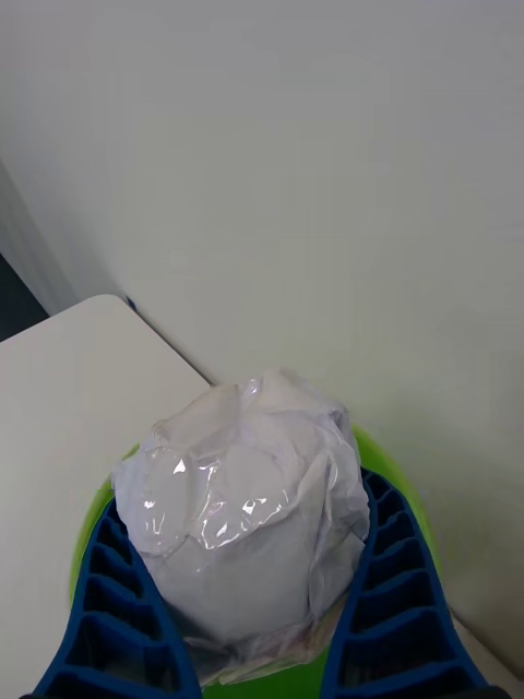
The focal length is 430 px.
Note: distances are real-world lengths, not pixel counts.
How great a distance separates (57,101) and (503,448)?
579 mm

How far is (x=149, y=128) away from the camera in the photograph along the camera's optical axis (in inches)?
14.73

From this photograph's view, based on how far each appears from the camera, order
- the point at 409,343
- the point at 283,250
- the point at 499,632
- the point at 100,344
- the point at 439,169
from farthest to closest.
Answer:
the point at 100,344 → the point at 499,632 → the point at 283,250 → the point at 409,343 → the point at 439,169

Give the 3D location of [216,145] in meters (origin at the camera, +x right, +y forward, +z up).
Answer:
(-0.030, 0.314, 0.152)

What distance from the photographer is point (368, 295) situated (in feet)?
0.894

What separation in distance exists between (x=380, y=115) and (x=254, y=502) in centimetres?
19.5

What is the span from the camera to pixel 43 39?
0.450 metres

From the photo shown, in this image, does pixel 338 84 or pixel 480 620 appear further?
pixel 480 620

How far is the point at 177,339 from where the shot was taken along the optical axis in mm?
598

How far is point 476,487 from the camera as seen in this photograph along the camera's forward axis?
285mm

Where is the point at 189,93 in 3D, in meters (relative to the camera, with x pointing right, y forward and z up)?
(-0.049, 0.307, 0.188)

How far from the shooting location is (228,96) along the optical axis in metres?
0.278

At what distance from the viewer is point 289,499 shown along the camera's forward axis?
0.091 metres

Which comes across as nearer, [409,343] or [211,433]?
[211,433]

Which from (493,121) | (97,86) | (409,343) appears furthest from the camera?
(97,86)

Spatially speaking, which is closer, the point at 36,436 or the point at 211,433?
the point at 211,433

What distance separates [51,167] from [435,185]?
641 millimetres

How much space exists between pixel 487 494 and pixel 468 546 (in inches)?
2.80

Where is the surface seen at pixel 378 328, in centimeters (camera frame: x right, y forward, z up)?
(7.9, 28.1, 1.6)

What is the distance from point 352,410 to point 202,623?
275 millimetres

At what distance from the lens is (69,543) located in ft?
1.374

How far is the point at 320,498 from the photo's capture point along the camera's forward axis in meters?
0.095

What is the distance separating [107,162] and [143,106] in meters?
0.138
